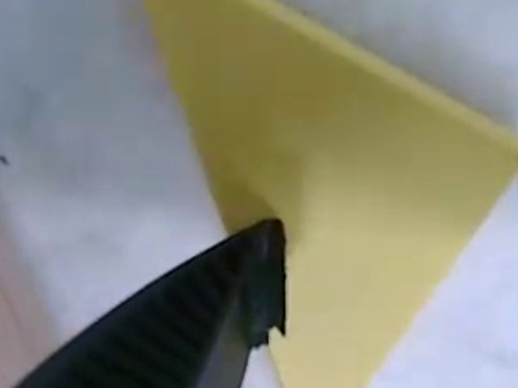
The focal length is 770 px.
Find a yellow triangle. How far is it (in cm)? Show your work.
Location: (320, 154)
Opposite edges: (212, 192), (459, 102)
Apparent span = sqrt((459 - 212)^2 + (192 - 102)^2) = 263 px
Real span ≈ 4.1 cm
Distance = focal length * real span / apparent span = 770 * 4.1 / 263 = 12.0 cm
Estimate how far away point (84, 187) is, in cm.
11.9
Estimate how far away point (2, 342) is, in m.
0.125
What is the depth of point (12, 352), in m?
0.126
